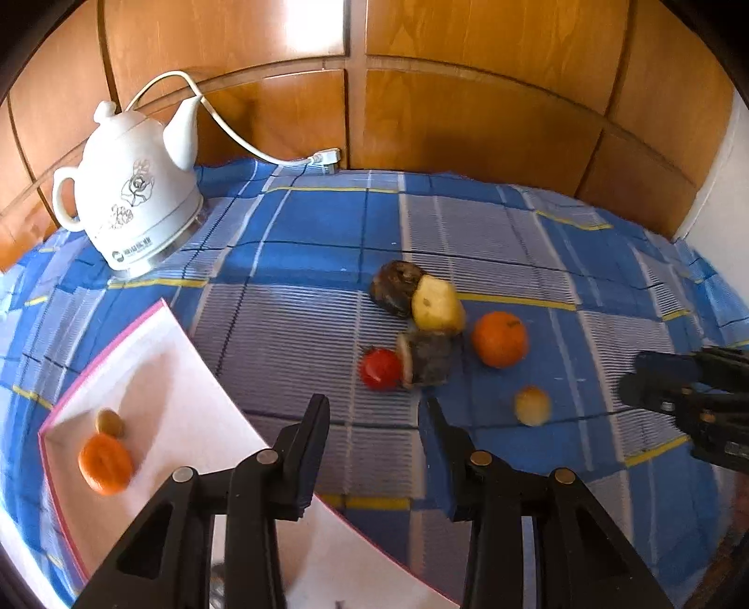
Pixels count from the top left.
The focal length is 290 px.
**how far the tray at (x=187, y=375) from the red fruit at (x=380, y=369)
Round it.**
roughly 14cm

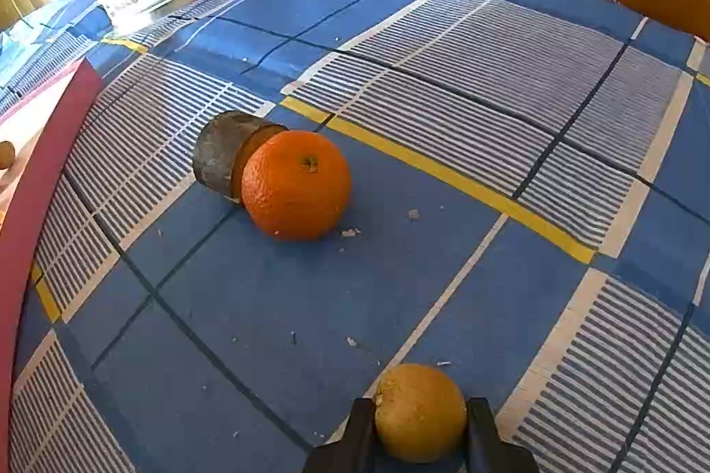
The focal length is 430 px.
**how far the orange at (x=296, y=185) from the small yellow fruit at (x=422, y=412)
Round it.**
roughly 8cm

